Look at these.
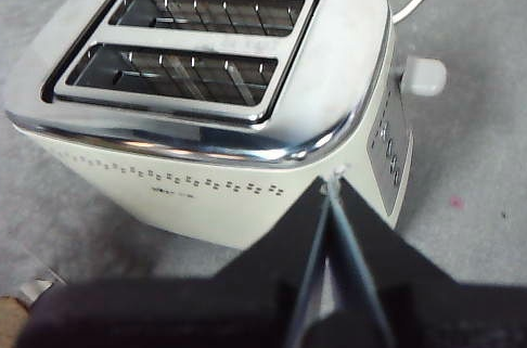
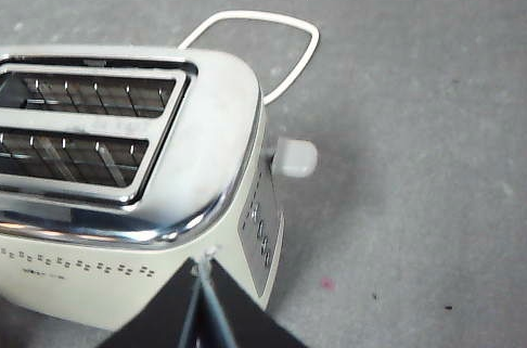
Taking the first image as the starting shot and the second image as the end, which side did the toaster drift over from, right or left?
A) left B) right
B

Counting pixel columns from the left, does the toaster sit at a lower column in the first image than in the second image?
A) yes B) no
B

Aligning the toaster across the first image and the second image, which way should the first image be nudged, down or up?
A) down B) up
A

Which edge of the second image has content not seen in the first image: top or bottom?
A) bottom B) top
B

